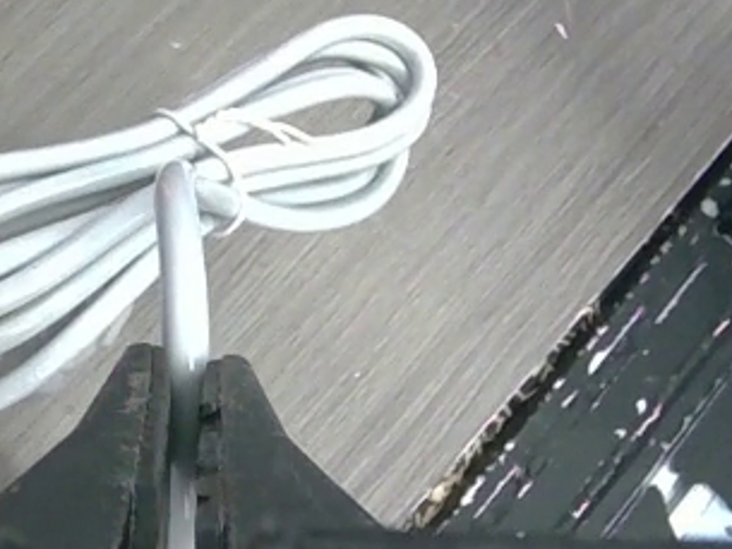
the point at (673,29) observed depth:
528 mm
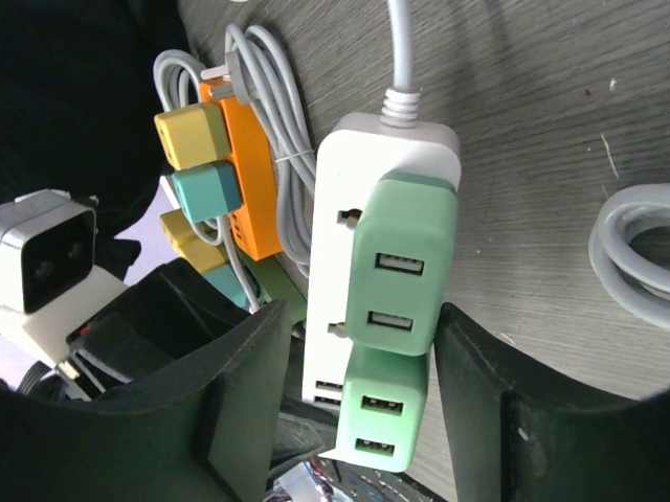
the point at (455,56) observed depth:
196 mm
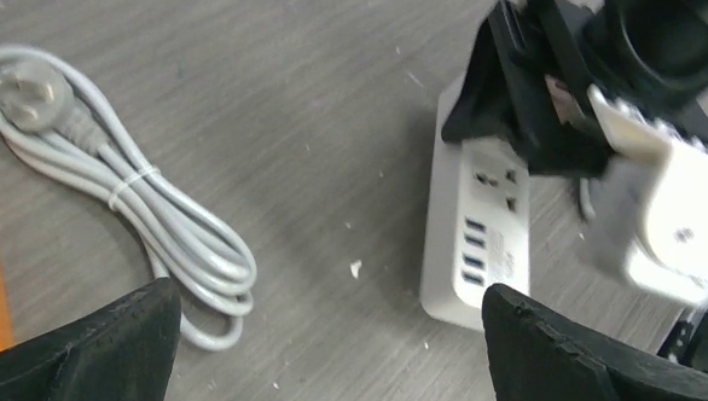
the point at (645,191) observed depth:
179 mm
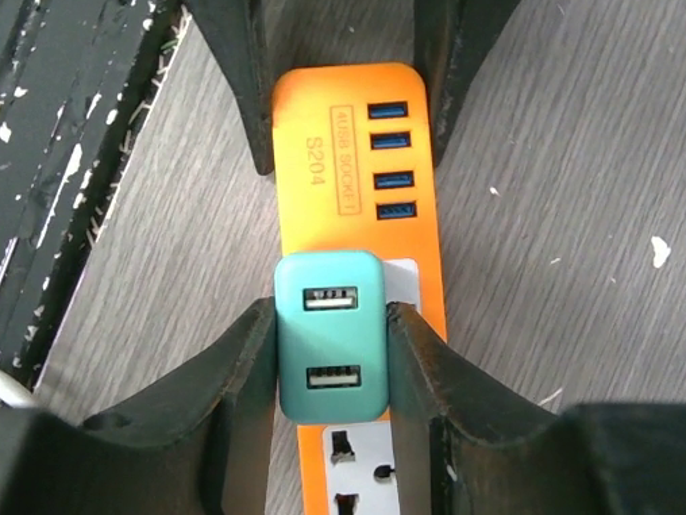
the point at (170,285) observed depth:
214 mm
